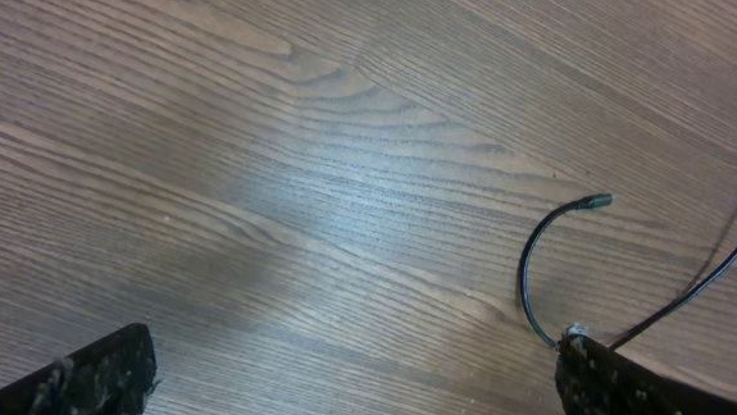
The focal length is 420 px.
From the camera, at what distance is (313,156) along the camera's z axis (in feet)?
0.991

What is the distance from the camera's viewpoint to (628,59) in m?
0.379

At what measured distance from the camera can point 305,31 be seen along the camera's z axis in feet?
0.985

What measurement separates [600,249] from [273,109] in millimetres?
304

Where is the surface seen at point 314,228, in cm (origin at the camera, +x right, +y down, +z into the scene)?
(-3.9, 1.5, 30.3)

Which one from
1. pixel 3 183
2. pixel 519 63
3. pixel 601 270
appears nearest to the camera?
pixel 3 183

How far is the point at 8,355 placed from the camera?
25.2cm

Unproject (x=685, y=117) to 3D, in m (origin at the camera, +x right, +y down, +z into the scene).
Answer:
(0.302, -0.086, 0.398)

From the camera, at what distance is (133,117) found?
27.0cm

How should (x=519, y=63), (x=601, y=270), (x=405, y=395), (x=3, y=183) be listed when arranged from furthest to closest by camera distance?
1. (x=601, y=270)
2. (x=519, y=63)
3. (x=405, y=395)
4. (x=3, y=183)

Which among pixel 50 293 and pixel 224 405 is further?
pixel 224 405

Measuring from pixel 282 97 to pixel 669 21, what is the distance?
1.219 ft

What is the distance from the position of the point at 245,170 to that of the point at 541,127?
24.6 centimetres

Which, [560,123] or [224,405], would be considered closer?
[224,405]

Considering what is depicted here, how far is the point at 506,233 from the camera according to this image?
346 mm

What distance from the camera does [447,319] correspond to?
33.2cm

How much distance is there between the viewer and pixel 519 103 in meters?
0.349

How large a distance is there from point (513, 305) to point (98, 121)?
1.105ft

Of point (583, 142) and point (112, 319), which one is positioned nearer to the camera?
point (112, 319)

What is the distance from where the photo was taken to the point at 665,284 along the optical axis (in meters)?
0.393

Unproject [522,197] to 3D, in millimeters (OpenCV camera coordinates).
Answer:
(129, -8, 350)

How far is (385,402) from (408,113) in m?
0.223

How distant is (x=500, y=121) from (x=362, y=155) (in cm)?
12.2
